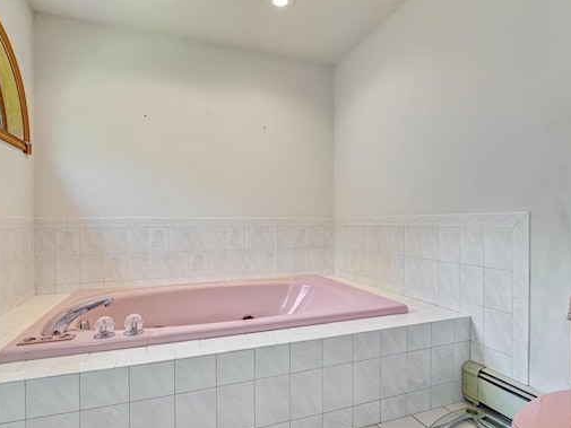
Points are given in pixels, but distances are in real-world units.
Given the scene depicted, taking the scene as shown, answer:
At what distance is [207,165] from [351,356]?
184cm

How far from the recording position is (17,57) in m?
2.18

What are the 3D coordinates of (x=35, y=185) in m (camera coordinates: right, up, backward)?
(-1.70, 0.19, -2.43)

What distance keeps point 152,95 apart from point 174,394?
2.14 meters

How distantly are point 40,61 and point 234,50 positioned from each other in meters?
1.37

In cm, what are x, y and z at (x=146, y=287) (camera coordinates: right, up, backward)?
(-98, -52, -249)

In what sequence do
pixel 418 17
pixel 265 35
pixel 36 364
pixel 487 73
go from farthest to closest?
pixel 265 35, pixel 418 17, pixel 487 73, pixel 36 364

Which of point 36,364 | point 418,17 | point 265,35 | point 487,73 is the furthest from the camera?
point 265,35

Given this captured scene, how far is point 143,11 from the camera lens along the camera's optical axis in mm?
2405

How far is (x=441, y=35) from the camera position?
6.74 feet

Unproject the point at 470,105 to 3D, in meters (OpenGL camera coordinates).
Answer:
(1.01, 0.59, -1.88)

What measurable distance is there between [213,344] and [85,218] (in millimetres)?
1598

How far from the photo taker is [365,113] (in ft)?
9.02

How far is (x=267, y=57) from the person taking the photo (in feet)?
9.84

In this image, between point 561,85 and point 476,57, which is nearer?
point 561,85

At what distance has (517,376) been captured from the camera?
1608mm

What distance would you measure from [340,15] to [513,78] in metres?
1.28

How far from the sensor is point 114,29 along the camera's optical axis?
102 inches

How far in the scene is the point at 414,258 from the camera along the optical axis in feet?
7.37

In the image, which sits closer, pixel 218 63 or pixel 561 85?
pixel 561 85

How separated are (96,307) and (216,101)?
174 cm

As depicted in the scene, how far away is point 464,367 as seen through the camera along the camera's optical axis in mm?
1827

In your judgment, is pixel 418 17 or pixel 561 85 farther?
pixel 418 17
